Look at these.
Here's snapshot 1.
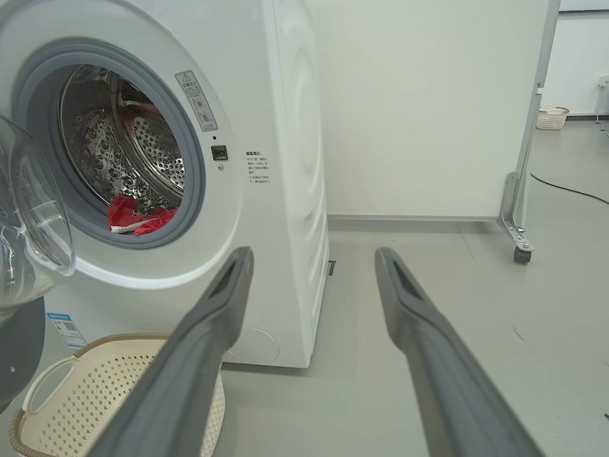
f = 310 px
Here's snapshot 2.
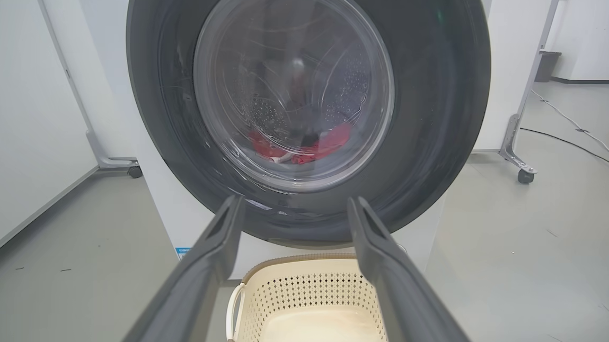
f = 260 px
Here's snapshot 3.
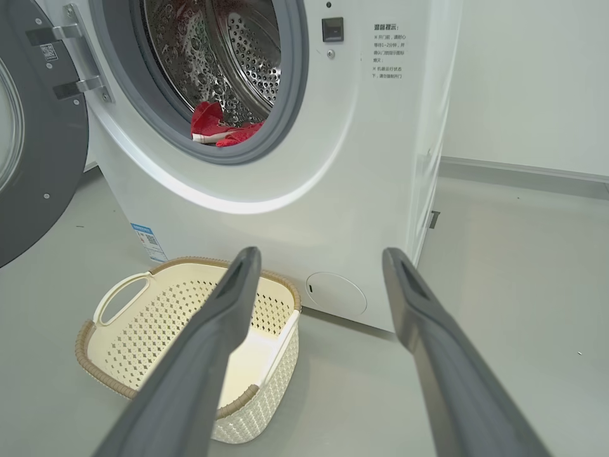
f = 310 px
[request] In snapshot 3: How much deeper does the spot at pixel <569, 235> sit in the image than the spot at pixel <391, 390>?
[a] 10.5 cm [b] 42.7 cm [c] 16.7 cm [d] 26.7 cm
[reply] d
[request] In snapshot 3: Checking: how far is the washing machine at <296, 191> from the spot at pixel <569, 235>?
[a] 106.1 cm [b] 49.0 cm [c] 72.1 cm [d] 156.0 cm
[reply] c
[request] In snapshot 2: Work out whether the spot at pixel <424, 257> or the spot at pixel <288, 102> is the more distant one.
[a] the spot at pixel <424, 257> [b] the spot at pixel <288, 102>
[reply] a
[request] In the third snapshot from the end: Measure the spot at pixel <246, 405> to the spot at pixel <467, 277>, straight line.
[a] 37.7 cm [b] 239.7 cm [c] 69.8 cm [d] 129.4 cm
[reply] c
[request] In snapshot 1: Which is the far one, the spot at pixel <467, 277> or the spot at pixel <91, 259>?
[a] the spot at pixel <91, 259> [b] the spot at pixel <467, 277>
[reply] b
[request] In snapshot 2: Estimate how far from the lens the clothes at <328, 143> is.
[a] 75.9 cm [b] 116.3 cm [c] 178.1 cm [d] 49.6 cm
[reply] d
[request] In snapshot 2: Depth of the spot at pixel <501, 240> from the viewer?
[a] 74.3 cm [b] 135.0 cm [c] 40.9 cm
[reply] a
